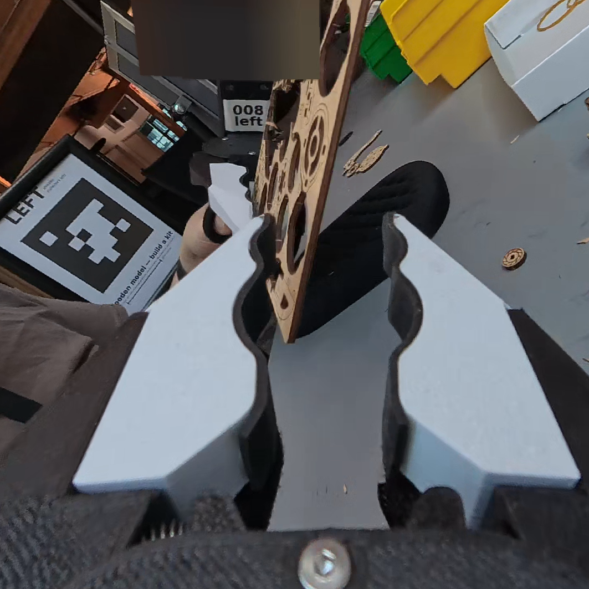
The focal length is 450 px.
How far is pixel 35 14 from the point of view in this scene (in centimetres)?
468.4

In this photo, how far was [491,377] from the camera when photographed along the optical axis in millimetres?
77

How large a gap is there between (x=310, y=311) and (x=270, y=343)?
8.4 cm

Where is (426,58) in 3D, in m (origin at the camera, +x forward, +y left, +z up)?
(0.426, -0.136, 0.241)

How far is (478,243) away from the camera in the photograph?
0.851 ft

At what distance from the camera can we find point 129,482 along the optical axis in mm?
68

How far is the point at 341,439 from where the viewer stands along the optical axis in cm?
25.6

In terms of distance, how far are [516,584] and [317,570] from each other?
0.022 metres

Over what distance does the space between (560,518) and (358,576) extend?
0.093 feet

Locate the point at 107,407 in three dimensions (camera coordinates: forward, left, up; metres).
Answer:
(0.078, 0.030, -0.018)

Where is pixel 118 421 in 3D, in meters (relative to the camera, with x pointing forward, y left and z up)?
(0.076, 0.027, -0.020)

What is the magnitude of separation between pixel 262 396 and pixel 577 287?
0.168m

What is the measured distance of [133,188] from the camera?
863mm

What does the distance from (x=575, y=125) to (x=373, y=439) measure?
220mm

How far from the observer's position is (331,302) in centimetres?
34.6

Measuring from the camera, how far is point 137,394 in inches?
3.13

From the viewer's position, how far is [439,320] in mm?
89

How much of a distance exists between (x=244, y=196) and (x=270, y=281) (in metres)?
0.092
